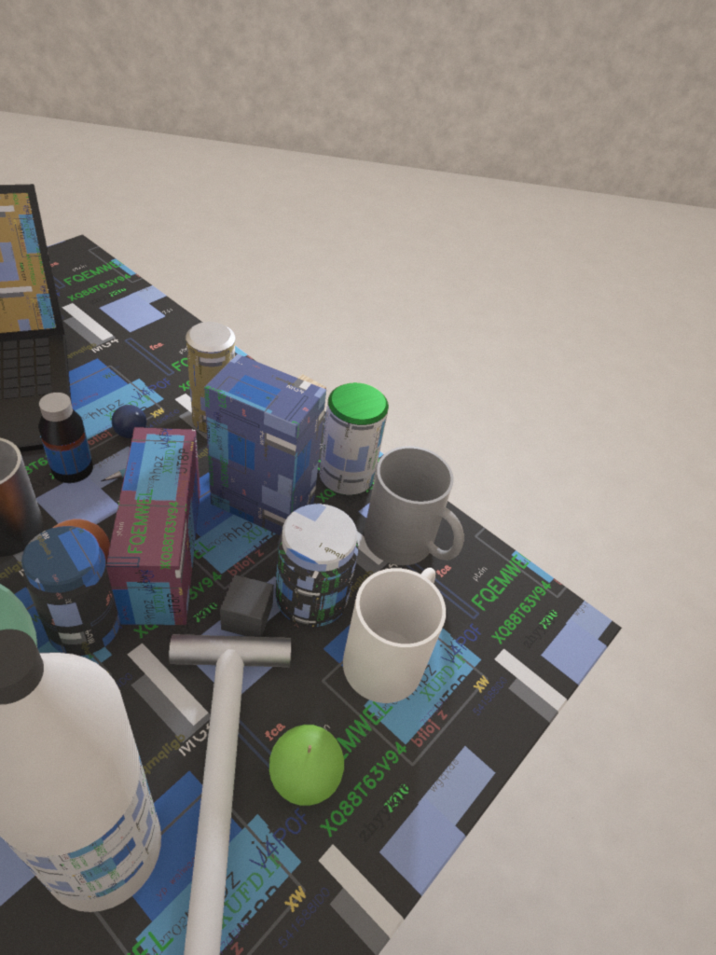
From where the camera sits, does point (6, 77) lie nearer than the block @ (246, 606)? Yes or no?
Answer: No.
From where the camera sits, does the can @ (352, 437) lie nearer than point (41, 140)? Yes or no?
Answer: Yes.
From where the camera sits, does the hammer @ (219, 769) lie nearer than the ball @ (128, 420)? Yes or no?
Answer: Yes.
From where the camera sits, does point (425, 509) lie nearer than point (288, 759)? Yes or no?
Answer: No.
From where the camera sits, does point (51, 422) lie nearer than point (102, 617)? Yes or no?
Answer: No.
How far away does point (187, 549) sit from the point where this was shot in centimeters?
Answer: Approximately 67.9 cm.
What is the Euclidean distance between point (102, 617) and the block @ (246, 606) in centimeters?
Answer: Approximately 12.8 cm.
